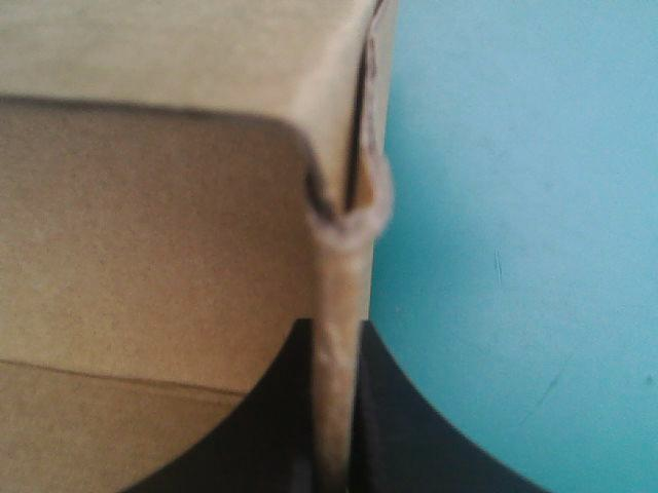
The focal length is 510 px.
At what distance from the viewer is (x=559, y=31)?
19.8cm

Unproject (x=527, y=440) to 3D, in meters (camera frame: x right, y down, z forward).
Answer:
(0.084, 0.092, 0.216)

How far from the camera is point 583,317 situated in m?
0.208

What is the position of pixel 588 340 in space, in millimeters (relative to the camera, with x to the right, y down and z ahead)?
(106, 48, 208)

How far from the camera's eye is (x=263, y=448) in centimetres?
6.9

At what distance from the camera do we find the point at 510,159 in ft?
0.674

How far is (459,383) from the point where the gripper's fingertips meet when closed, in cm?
11.6

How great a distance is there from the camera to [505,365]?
214 millimetres

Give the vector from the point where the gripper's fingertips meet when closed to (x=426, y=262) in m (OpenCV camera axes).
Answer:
(0.040, -0.015, 0.093)

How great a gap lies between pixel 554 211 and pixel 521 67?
0.059 m

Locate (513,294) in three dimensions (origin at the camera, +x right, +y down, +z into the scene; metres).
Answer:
(0.077, 0.030, 0.211)

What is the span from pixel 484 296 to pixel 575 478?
3.37 inches

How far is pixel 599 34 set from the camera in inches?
7.71

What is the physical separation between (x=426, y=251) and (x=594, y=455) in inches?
4.31

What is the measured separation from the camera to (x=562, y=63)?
199 millimetres

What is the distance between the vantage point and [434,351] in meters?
0.218

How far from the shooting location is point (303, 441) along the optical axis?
72 mm

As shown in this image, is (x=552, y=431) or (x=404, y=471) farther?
(x=552, y=431)

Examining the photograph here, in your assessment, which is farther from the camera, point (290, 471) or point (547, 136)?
point (547, 136)

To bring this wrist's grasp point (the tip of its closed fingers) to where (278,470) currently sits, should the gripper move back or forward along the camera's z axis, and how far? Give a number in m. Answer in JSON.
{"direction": "back", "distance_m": 0.059}

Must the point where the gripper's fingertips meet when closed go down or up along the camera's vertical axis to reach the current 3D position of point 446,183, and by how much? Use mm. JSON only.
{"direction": "up", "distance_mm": 48}

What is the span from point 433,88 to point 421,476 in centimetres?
17.1

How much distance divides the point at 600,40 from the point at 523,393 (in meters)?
0.144

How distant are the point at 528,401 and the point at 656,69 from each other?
0.140 metres

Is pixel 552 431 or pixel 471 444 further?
pixel 552 431
